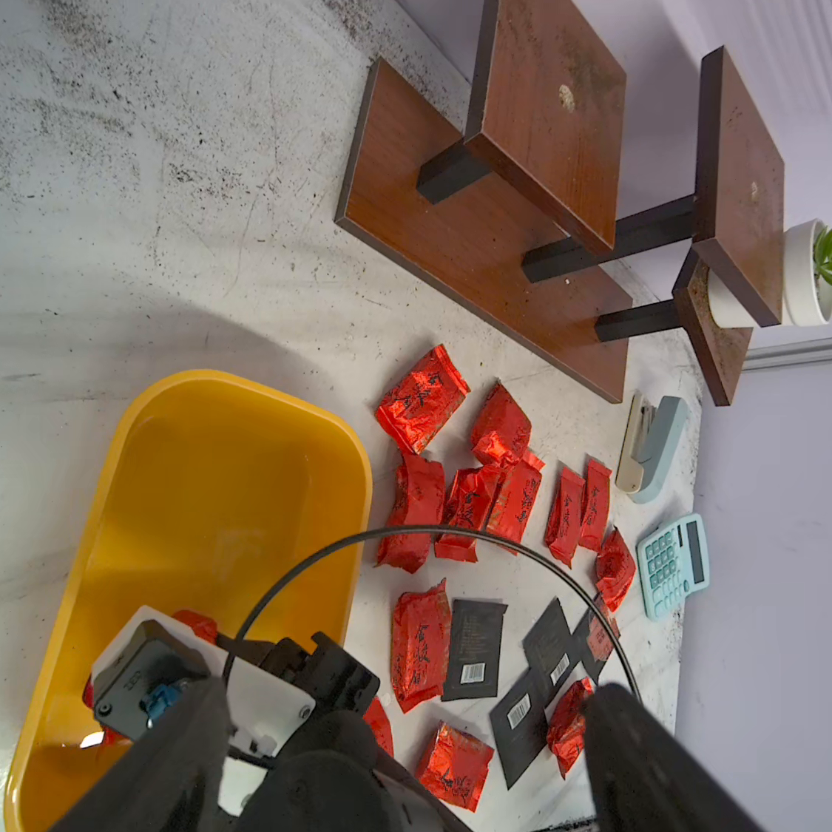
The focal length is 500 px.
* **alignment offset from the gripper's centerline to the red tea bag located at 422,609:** right by 1 cm; down by 24 cm
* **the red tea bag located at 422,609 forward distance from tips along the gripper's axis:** 26 cm
